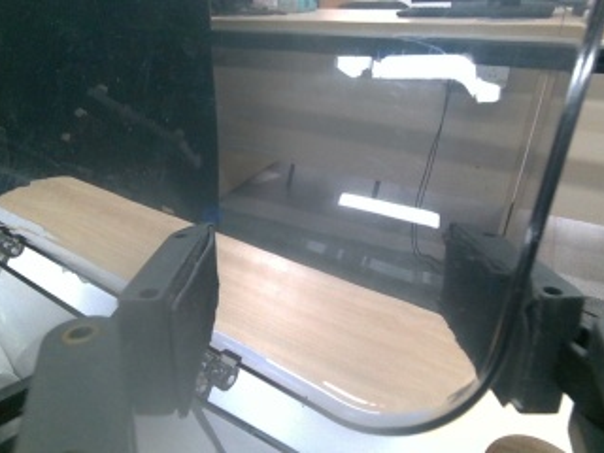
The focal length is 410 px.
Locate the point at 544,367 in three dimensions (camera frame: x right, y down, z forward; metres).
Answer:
(0.041, 0.024, 0.069)

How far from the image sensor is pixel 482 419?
0.698ft

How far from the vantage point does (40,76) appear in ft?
0.58

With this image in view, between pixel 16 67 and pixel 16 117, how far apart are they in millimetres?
23

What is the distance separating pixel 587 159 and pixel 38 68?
124.7 centimetres

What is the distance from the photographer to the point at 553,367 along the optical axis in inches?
2.73

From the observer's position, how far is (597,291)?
1280mm

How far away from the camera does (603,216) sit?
1.12 meters

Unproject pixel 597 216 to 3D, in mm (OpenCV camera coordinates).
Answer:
(809, -28, 1128)

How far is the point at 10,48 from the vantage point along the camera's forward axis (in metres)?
0.18

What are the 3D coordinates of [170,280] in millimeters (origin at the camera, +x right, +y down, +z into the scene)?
(-23, 9, 72)

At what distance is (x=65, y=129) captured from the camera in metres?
0.17

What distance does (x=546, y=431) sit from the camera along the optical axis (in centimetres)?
20.4

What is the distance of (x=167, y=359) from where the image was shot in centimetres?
6.9

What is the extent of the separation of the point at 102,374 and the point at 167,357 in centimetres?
1.5

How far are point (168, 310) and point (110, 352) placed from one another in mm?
11
